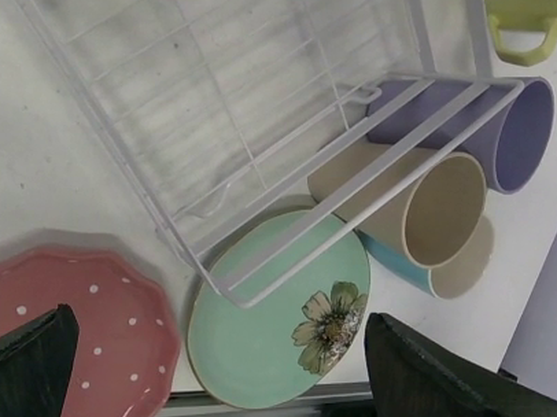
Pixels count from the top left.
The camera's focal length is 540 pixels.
[request] Which answer, left or right, is the true side of the gripper where the light-blue cup at [452, 280] sits in the camera view?
[reply] Right.
[request] Does moving the pink dotted plate at [128, 339] to the image centre require decreasing its x-coordinate?
[reply] No.
[request] For the part of the pink dotted plate at [128, 339] to be kept by the crop, which half of the frame should be trimmed off, left or right?
[reply] Right.
[request] Sliding the camera sideways to get the light-blue cup at [452, 280] out of the shot quickest, which way should it move, left or right?
[reply] Left.
